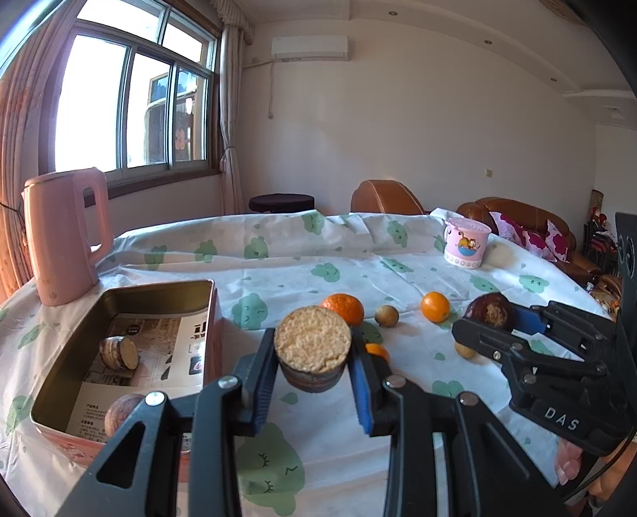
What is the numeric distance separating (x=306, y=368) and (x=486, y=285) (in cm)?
40.7

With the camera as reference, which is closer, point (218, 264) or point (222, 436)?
point (222, 436)

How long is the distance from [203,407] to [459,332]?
5.75 inches

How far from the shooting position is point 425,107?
2.108 m

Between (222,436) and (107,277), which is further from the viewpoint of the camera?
(107,277)

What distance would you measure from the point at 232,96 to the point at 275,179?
100.6 cm

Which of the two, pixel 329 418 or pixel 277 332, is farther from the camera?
pixel 329 418

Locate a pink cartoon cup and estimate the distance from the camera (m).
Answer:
(466,242), 0.415 m

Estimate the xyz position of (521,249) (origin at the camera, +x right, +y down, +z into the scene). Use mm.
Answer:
(439, -27, 401)

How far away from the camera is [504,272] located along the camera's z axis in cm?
38.9

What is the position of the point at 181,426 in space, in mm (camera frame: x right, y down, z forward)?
(-44, 54, 57)

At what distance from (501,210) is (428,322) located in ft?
8.922

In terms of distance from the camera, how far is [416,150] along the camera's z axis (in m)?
2.292

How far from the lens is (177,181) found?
1.560 m

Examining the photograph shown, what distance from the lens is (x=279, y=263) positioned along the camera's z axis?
40.4 centimetres

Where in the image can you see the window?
[134, 98]

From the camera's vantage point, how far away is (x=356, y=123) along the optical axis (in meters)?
2.252

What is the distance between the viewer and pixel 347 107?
2.195m

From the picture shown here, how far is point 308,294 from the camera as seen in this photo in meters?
0.319

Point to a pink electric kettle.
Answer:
[65,235]

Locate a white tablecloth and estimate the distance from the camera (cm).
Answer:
[279,260], 40.9 cm
